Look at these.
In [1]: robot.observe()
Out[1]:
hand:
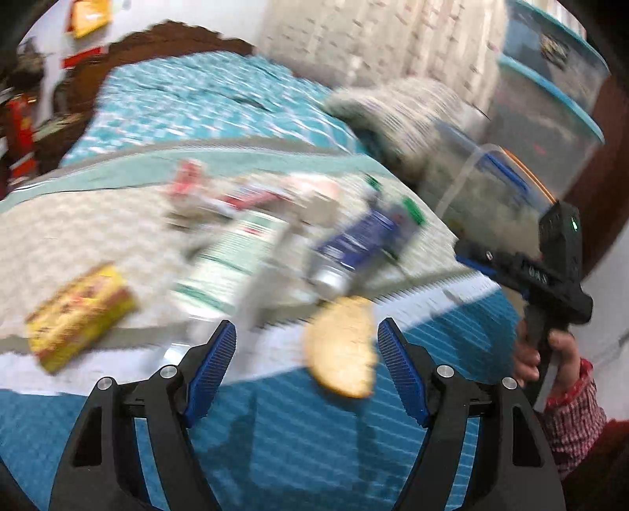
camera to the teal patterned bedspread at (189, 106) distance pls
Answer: 72.4 cm
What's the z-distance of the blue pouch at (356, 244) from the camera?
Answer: 24.0 cm
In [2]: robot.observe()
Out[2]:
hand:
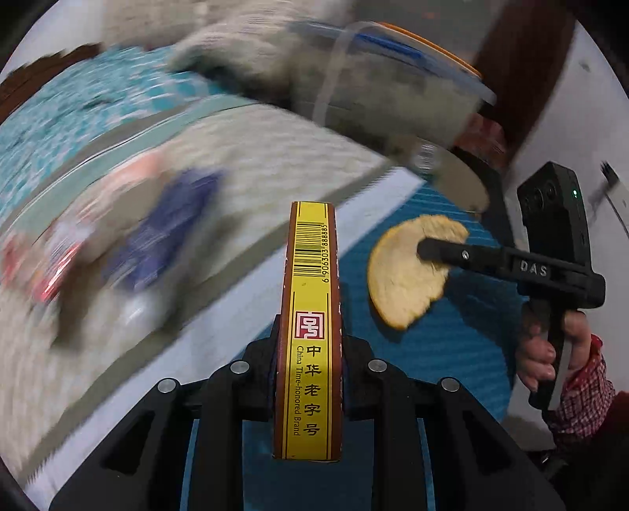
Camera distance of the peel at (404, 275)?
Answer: 15.8 cm
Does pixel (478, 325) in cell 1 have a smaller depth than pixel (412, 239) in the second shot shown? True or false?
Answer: False
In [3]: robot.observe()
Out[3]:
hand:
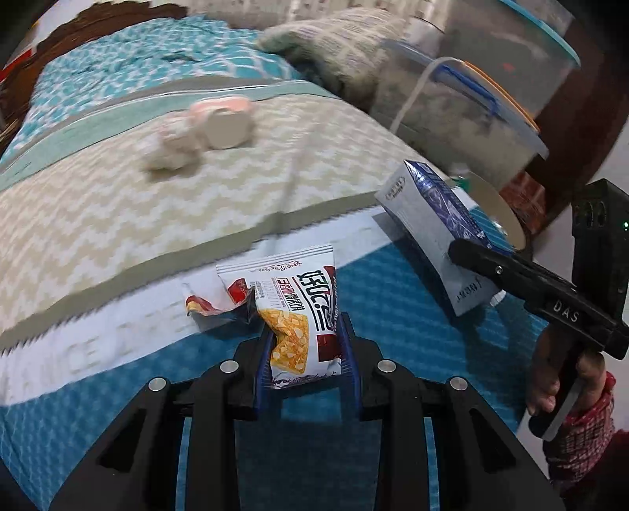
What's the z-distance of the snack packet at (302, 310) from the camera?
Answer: 10.7 cm
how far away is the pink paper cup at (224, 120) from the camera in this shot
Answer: 21.2 cm
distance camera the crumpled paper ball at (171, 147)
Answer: 17.8 cm
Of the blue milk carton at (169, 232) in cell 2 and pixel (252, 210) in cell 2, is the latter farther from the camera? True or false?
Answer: True
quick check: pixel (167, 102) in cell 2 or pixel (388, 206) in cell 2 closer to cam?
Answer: Pixel (388, 206) in cell 2
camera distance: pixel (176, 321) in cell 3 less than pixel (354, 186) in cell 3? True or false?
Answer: True
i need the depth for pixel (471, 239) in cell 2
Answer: 24.0 cm
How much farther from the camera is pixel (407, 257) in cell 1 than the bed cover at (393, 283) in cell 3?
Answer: 15.6 cm
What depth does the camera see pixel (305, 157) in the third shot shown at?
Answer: 25.3 cm
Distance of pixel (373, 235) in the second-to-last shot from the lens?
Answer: 22.2 cm
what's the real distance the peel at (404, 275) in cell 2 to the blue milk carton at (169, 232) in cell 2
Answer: 16.7 cm
